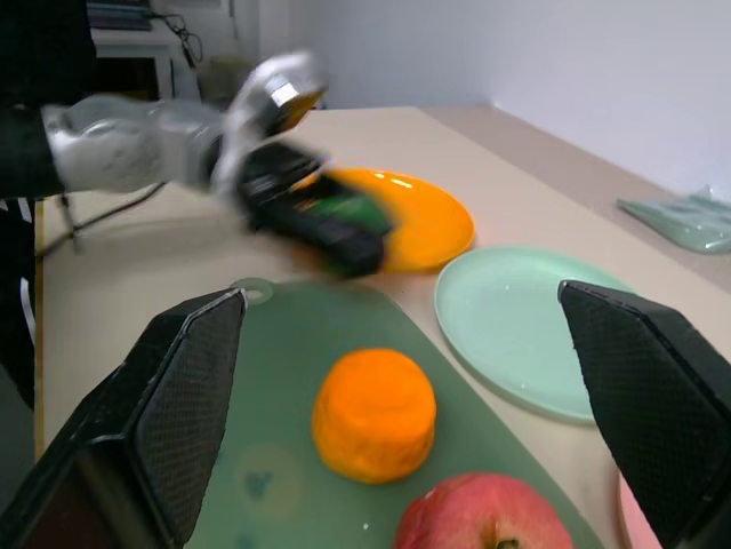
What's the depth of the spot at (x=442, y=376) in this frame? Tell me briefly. 32.5 cm, roughly.
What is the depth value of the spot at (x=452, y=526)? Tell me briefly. Its depth is about 17.7 cm.
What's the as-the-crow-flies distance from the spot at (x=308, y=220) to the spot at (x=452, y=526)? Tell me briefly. Roughly 19.9 cm in a straight line.
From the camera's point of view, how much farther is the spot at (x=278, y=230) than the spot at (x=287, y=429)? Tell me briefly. The spot at (x=278, y=230) sits 4.2 cm further back.
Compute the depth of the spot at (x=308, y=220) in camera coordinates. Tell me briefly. It's 30.4 cm away.
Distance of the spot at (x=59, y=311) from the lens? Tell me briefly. 33.2 cm, roughly.
